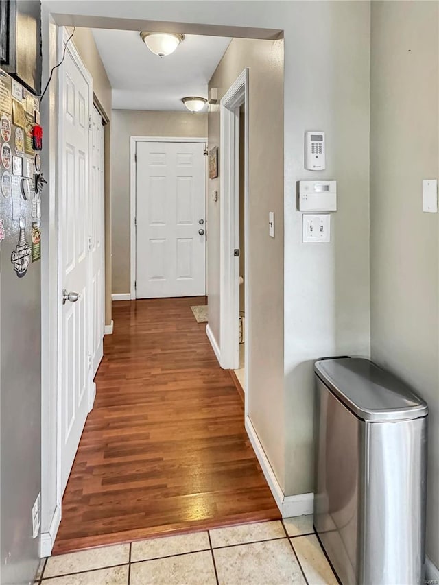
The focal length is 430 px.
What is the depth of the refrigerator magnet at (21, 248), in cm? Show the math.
Endpoints: (21, 217), (20, 277)
True size ≈ 19.1 cm
Apparent size = sqrt((21 - 20)^2 + (277 - 217)^2) = 60 px
Distance from the camera = focal length * true size / apparent size = 430 * 19.1 / 60 = 136.9 cm
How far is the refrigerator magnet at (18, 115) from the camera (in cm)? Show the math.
Endpoints: (18, 101), (19, 126)
True size ≈ 7.5 cm
Apparent size = sqrt((19 - 18)^2 + (126 - 101)^2) = 25 px
Distance from the camera = focal length * true size / apparent size = 430 * 7.5 / 25 = 129.0 cm
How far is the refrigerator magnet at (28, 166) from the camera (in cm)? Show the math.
Endpoints: (28, 157), (28, 178)
True size ≈ 6.9 cm
Apparent size = 178 - 157 = 21 px
Distance from the camera = focal length * true size / apparent size = 430 * 6.9 / 21 = 141.3 cm
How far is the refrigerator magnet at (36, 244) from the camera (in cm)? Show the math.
Endpoints: (36, 221), (36, 260)
True size ≈ 13.8 cm
Apparent size = 260 - 221 = 39 px
Distance from the camera = focal length * true size / apparent size = 430 * 13.8 / 39 = 152.2 cm
